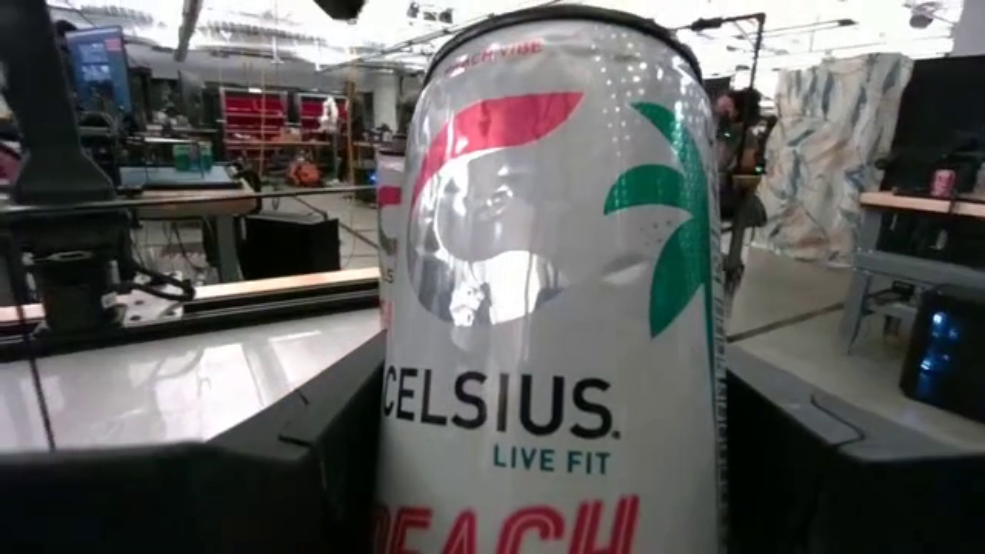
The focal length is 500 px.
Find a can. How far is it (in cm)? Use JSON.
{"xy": [385, 163], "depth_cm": 22.9}
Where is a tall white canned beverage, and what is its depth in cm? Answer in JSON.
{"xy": [551, 376], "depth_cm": 6.3}
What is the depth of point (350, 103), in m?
4.199
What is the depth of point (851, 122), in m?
3.489
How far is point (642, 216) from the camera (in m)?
0.069
